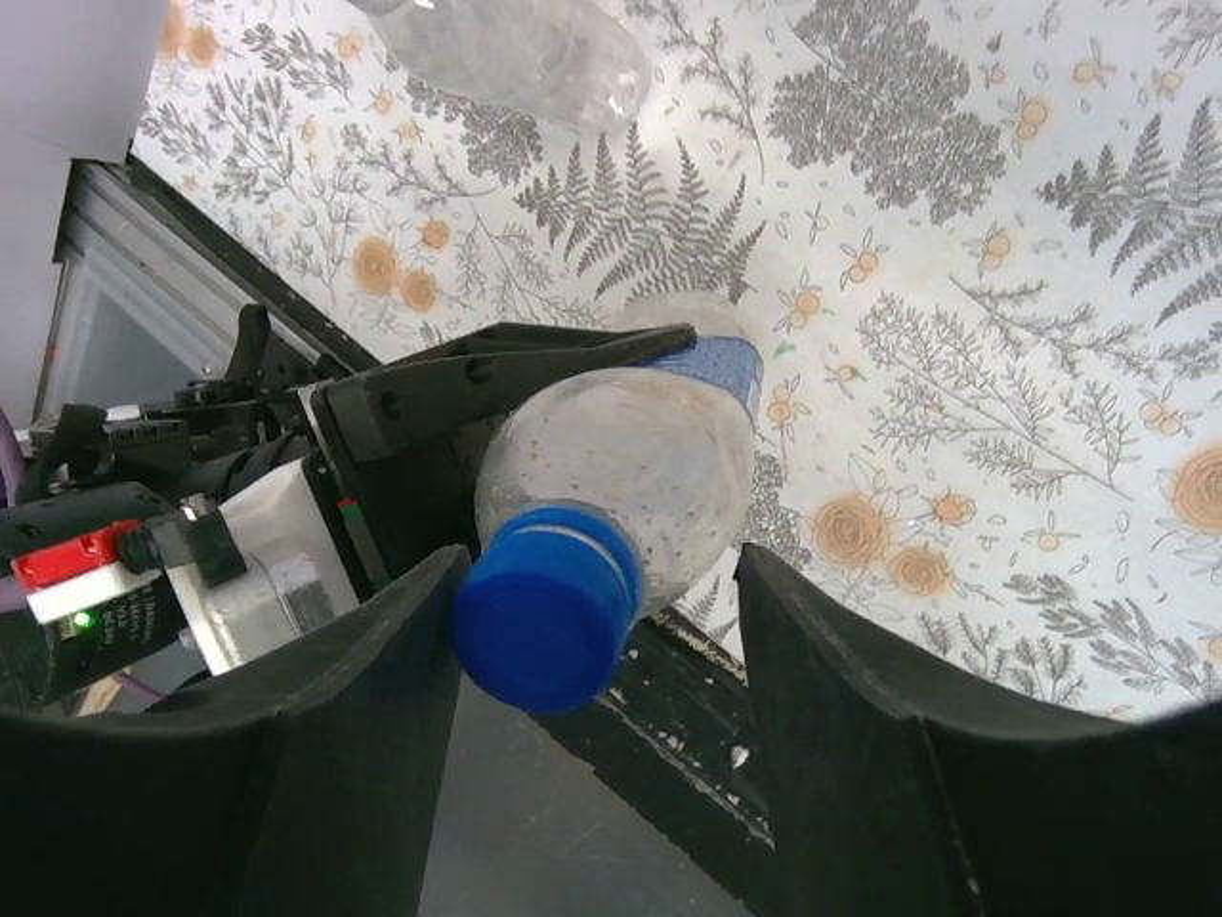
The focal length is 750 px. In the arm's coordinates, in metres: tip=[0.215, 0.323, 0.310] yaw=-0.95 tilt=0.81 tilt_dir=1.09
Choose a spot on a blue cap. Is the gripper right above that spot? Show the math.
Blue cap: pixel (548, 597)
Going straight down, the gripper lands at: (604, 563)
Gap right in the picture ≈ 0.005 m (measured parallel to the ground, though from here the point appears left of the landing spot)
Gap up in the picture ≈ 0.003 m
Picture right, in the arm's axes = (cos(yaw), sin(yaw)) = (cos(-0.95), sin(-0.95)) = (0.582, -0.813)
Picture up, in the arm's axes = (-sin(yaw), cos(yaw)) = (0.813, 0.582)
Move = gap right × picture right + gap up × picture up = 0.005 × (0.582, -0.813) + 0.003 × (0.813, 0.582) = (0.005, -0.002) m
Goal = tip + move = (0.215, 0.323) + (0.005, -0.002) = (0.220, 0.321) m
Length of the move = √(0.005² + (-0.002)²) = 0.005 m
Lined up (within 0.02 m)? 0.005 < 0.02, so yes
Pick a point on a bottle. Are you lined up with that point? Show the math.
Bottle: pixel (613, 488)
Going straight down, the gripper lands at: (604, 563)
Gap right in the picture ≈ -0.002 m
Gap up in the picture ≈ 0.013 m
Picture right, in the arm's axes = (cos(yaw), sin(yaw)) = (cos(-0.95), sin(-0.95)) = (0.582, -0.813)
Picture up, in the arm's axes = (-sin(yaw), cos(yaw)) = (0.813, 0.582)
Move = gap right × picture right + gap up × picture up = -0.002 × (0.582, -0.813) + 0.013 × (0.813, 0.582) = (0.009, 0.009) m
Goal = tip + move = (0.215, 0.323) + (0.009, 0.009) = (0.224, 0.332) m
Length of the move = √(0.009² + 0.009²) = 0.013 m
Lined up (within 0.02 m)? 0.013 < 0.02, so yes
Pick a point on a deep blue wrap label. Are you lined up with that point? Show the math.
Deep blue wrap label: pixel (718, 354)
Going straight down, the gripper lands at: (604, 563)
Gap right in the picture ≈ -0.014 m (measured parallel to the ground, though from here the point appears right of the landing spot)
Gap up in the picture ≈ 0.038 m
Picture right, in the arm's axes = (cos(yaw), sin(yaw)) = (cos(-0.95), sin(-0.95)) = (0.582, -0.813)
Picture up, in the arm's axes = (-sin(yaw), cos(yaw)) = (0.813, 0.582)
Move = gap right × picture right + gap up × picture up = -0.014 × (0.582, -0.813) + 0.038 × (0.813, 0.582) = (0.023, 0.033) m
Goal = tip + move = (0.215, 0.323) + (0.023, 0.033) = (0.238, 0.356) m
Length of the move = √(0.023² + 0.033²) = 0.040 m
Lined up (within 0.02 m)? 0.040 ≥ 0.02, so no
